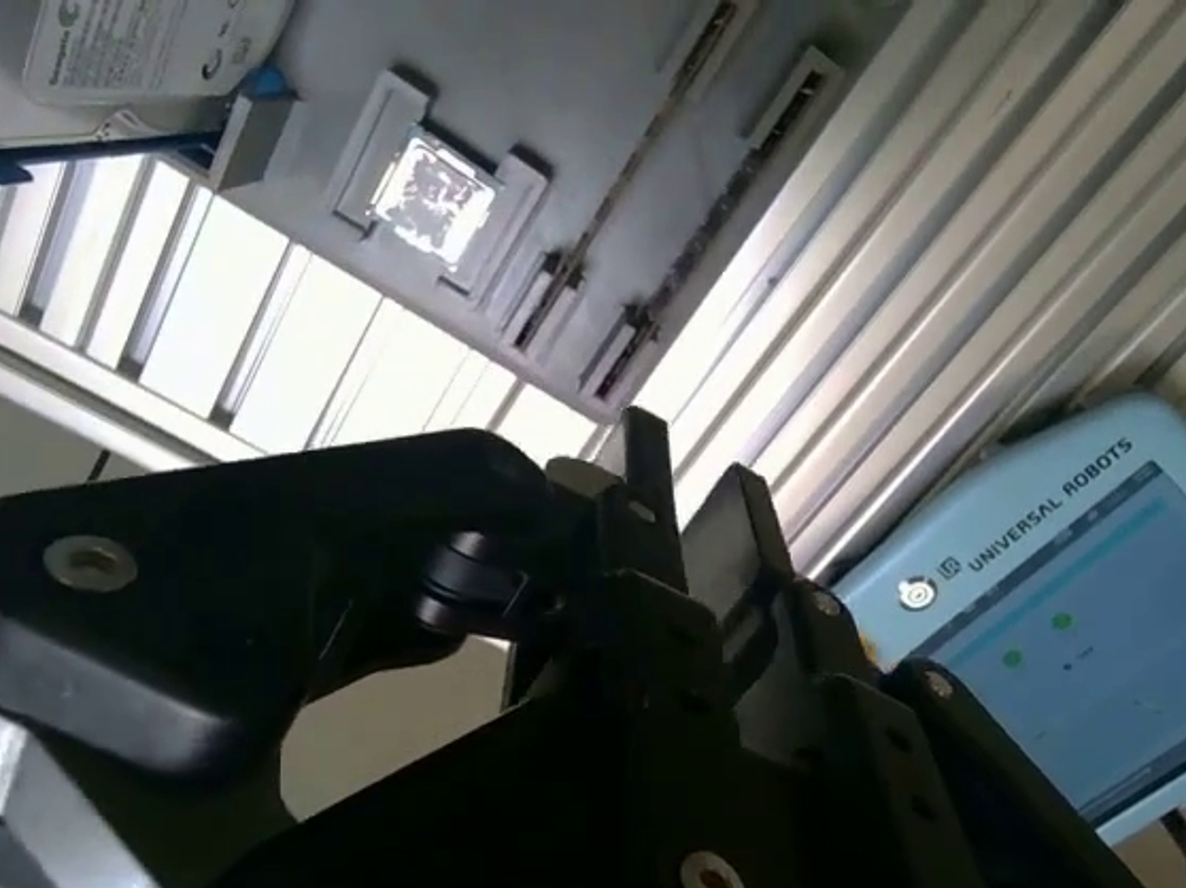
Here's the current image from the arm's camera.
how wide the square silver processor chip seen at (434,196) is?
Around 3.7 cm across.

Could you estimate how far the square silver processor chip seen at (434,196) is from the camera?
Its depth is about 29.8 cm.

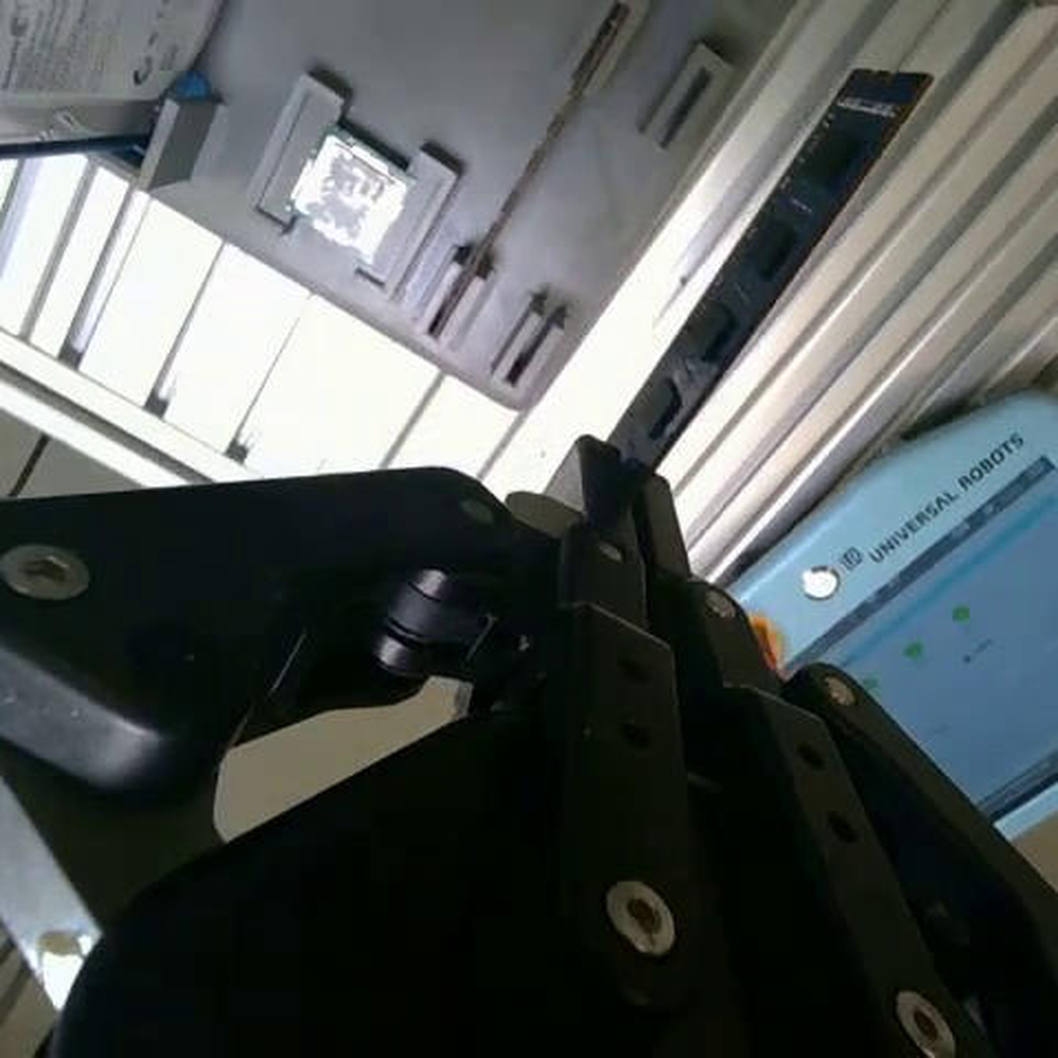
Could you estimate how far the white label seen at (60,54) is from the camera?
Its depth is about 23.0 cm.

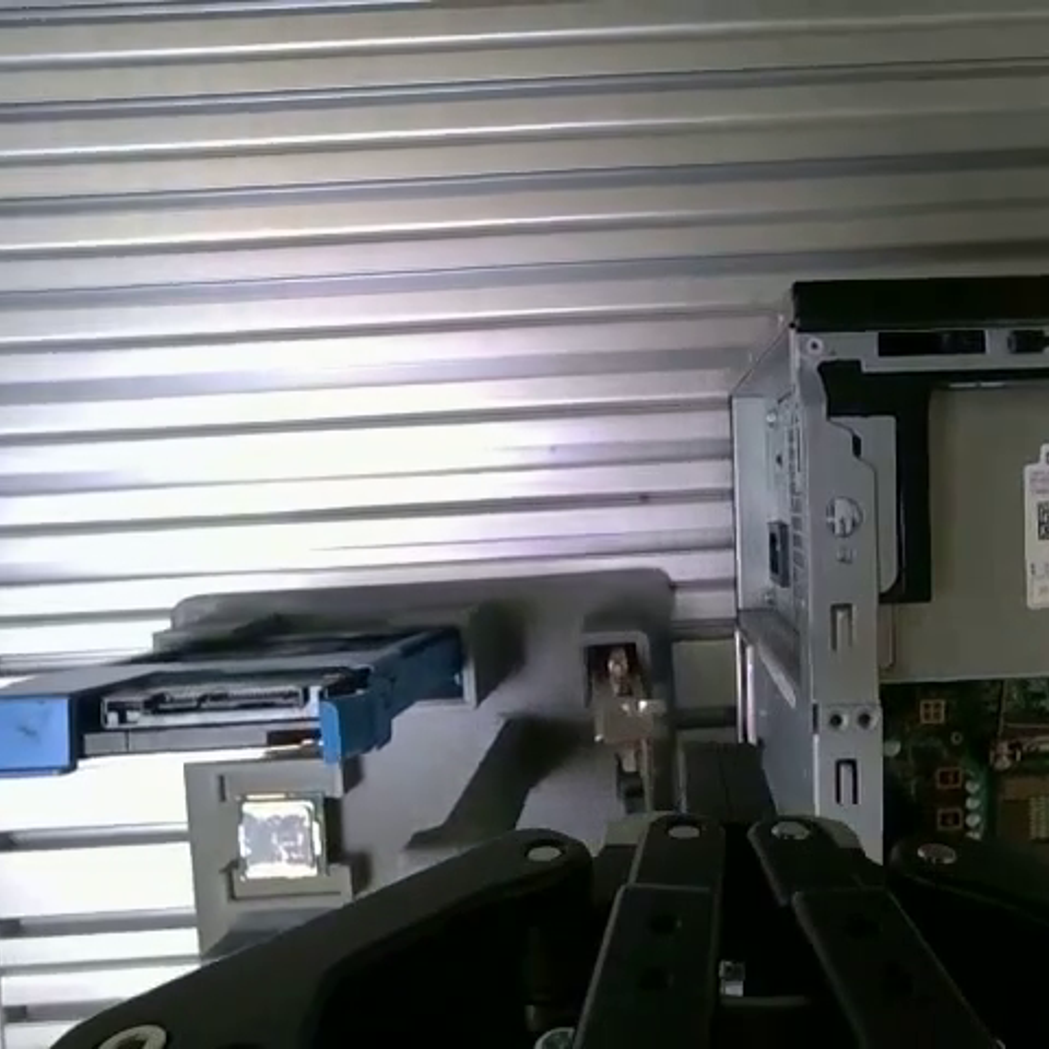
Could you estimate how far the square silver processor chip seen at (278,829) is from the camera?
Its depth is about 36.3 cm.

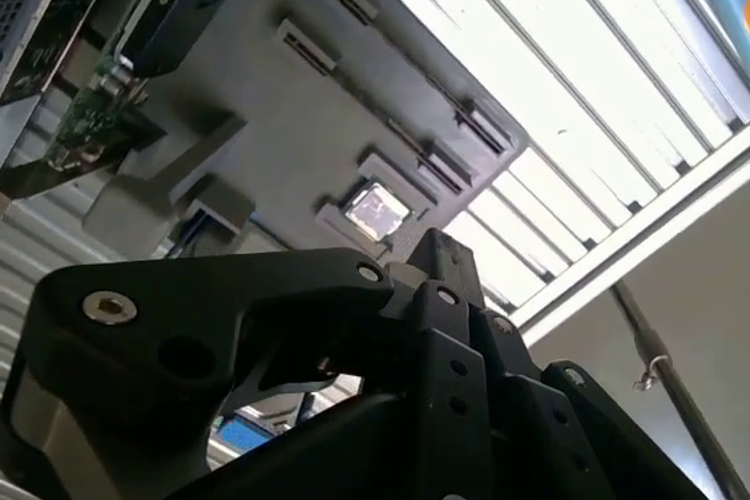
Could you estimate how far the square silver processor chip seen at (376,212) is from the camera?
Its depth is about 35.3 cm.

